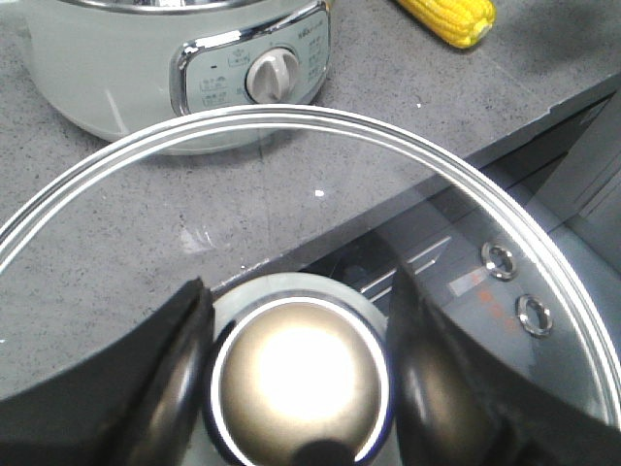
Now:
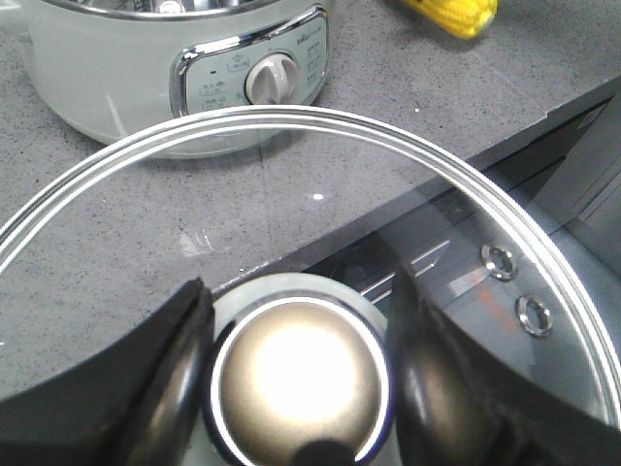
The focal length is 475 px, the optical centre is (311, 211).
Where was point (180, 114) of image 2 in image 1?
[181, 109]
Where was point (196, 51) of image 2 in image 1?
[196, 46]
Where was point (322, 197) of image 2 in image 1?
[323, 193]
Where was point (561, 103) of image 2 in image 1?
[564, 98]
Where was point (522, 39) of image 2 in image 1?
[525, 33]
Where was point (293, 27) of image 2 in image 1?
[294, 21]
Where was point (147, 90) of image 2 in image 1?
[147, 85]
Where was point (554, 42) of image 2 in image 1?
[557, 36]
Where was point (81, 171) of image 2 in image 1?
[81, 170]
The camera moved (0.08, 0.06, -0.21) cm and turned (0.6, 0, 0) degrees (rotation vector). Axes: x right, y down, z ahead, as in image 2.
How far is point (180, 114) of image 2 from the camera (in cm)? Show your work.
Same point in image 1: (181, 109)
Lens distortion: small
Without the rotation = (181, 109) rotated by (-0.6, 0, 0) degrees = (181, 114)
Parallax in x = 181 - 180 = 1 px, too small to triangulate
Depth by eye ≈ 31.3 cm
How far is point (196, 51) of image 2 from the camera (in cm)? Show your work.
Same point in image 1: (196, 46)
Lens distortion: small
Without the rotation = (196, 46) rotated by (-0.6, 0, 0) degrees = (196, 52)
Parallax in y = 52 - 51 = 1 px, too small to triangulate
Depth by eye ≈ 28.4 cm
